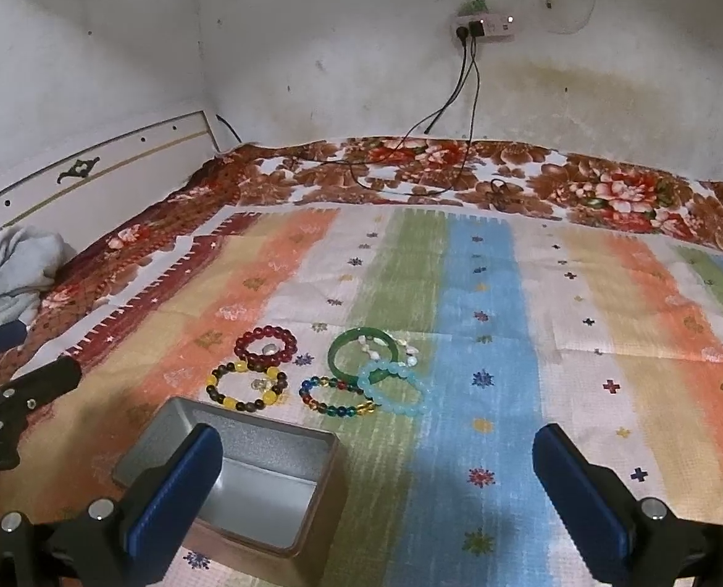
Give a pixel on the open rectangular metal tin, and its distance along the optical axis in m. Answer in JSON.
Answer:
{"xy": [250, 483], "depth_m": 0.272}

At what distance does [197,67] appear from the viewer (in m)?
1.155

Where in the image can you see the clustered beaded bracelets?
(317, 384)

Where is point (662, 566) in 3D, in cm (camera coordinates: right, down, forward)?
(5.5, 4.9, 3.9)

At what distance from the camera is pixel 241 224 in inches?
31.29

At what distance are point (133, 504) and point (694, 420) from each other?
0.453m

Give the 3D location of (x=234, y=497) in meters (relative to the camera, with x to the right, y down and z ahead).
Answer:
(-0.104, 0.161, 0.260)

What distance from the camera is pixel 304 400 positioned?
13.83 inches

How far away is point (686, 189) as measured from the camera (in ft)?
2.380

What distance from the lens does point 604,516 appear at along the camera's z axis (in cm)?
5.9

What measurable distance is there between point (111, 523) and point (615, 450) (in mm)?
359

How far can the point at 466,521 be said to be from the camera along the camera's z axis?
230 millimetres

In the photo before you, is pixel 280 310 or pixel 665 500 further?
pixel 280 310

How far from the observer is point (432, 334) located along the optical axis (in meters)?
0.428

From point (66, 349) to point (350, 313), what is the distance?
423 millimetres

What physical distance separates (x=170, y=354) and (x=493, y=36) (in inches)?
44.44

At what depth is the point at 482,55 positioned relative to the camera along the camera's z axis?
0.920 m

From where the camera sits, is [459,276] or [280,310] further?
[459,276]

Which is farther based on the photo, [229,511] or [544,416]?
[544,416]

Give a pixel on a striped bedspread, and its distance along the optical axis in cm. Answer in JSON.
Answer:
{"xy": [658, 369], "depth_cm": 33.7}
